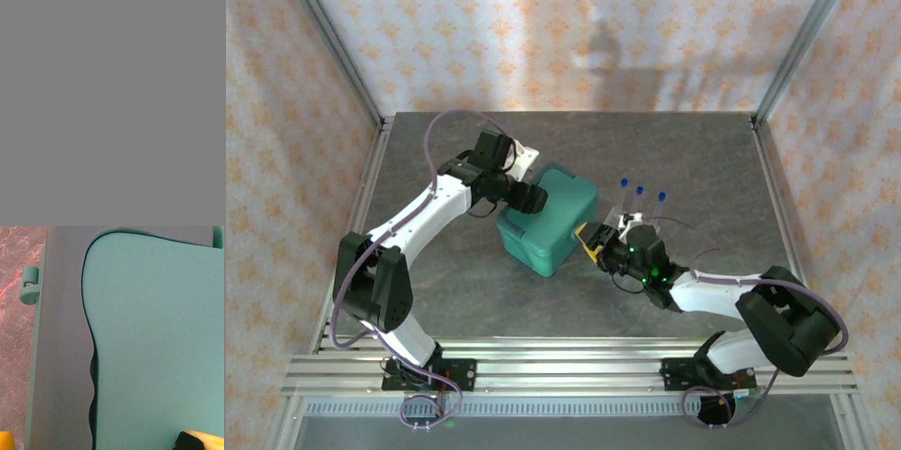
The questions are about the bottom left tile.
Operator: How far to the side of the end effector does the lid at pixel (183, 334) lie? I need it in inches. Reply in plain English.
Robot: Compared with the fingertips, the lid at pixel (183, 334) sits off to the side by 1.4 in to the right.
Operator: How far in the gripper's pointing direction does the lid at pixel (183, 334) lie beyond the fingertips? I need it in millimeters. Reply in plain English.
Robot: Ignoring sideways offset, the lid at pixel (183, 334) is ahead of the fingertips along the gripper's pointing direction by 20 mm.
